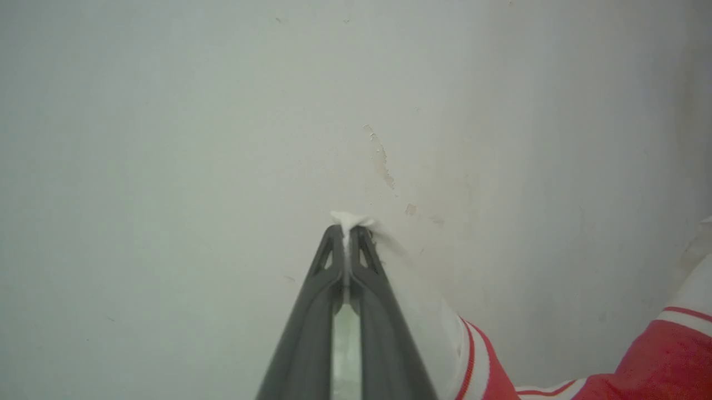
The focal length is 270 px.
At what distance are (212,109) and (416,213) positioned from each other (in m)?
0.286

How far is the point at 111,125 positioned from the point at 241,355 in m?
0.303

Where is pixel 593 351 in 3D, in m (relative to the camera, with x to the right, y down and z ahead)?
(0.401, 0.268, 0.438)

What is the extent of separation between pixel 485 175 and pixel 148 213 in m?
0.426

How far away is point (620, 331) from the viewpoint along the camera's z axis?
45.0cm

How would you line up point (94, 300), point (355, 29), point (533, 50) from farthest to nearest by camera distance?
point (533, 50) > point (355, 29) > point (94, 300)

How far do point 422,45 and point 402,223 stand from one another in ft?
0.833

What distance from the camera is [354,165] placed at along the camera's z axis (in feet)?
1.167

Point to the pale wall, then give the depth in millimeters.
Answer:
(166, 110), 314 millimeters

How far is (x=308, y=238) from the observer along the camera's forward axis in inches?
13.37

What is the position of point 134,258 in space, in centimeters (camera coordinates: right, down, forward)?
(-24.1, 7.4, 29.6)

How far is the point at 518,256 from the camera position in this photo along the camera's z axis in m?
0.396

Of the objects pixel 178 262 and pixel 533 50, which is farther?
pixel 533 50

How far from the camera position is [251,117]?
13.17 inches

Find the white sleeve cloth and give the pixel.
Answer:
[422,310]

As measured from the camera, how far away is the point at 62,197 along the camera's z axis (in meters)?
0.282

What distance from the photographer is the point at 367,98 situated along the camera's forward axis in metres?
0.365

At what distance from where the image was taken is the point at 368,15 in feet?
1.230

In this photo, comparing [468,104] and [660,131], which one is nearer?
[468,104]
